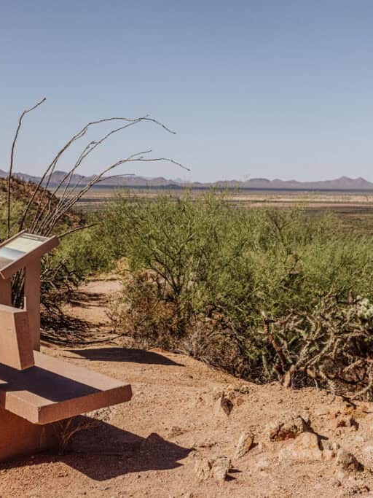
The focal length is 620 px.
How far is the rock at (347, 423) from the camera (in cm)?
505.9
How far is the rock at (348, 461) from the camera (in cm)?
426.6
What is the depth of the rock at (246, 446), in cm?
468.8
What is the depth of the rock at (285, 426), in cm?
479.7
